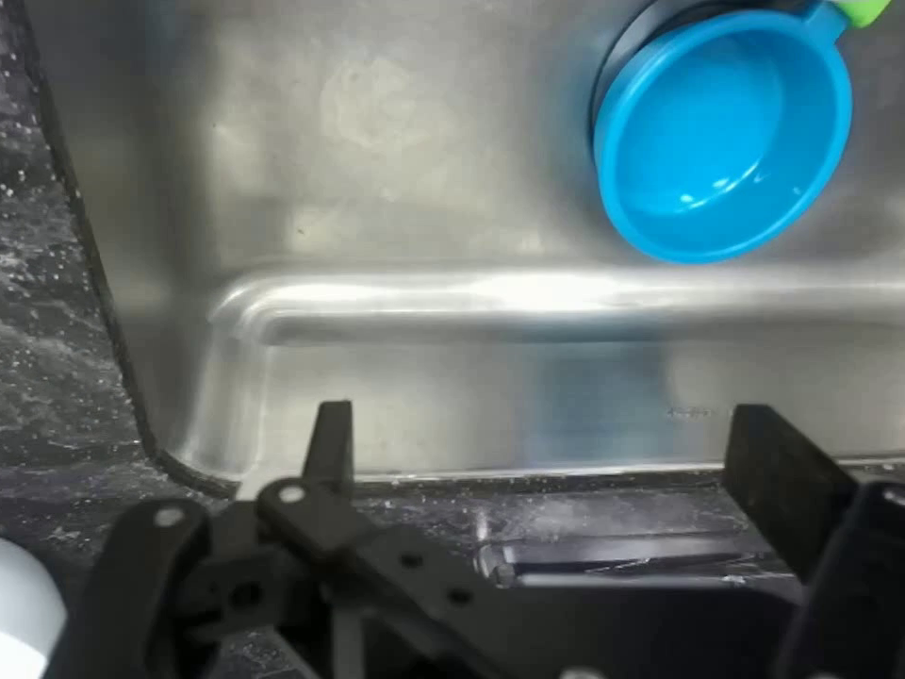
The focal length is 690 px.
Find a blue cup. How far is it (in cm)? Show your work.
Pixel: (724, 114)
Opposite edges: (594, 151), (850, 122)
Size in pixels = √((850 - 594)² + (151 - 122)²) = 258 px
True size ≈ 12.2 cm
Depth = focal length × true size / size in pixels = 690 × 12.2 / 258 = 32.6 cm
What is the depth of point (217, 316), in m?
0.35
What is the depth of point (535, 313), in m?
0.41
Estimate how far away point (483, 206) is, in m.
0.38
